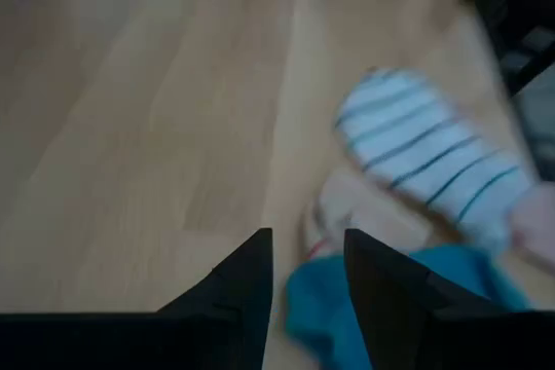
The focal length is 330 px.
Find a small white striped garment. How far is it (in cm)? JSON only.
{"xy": [417, 149], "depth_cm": 24.1}
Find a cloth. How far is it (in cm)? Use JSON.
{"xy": [322, 323], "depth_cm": 16.1}
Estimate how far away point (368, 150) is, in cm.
24.7
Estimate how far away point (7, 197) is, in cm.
16.8
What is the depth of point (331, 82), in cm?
28.8
